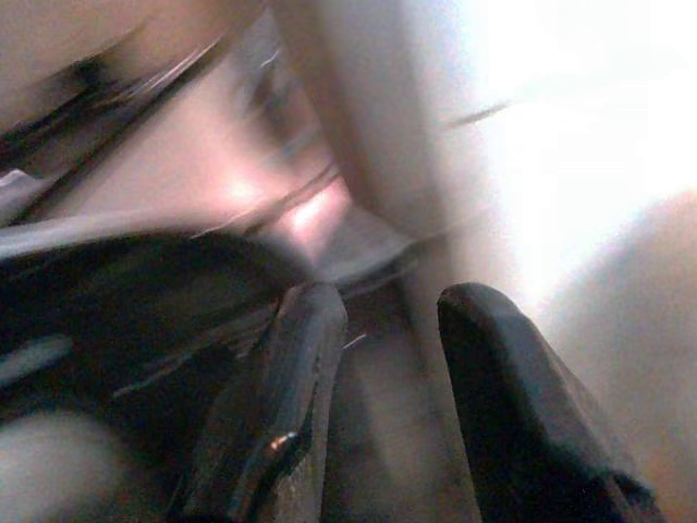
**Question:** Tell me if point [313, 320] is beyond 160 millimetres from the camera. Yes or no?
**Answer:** No.

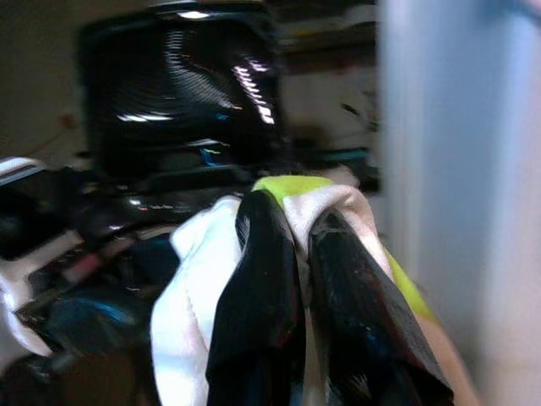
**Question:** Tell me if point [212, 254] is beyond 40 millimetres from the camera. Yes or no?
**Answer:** Yes.

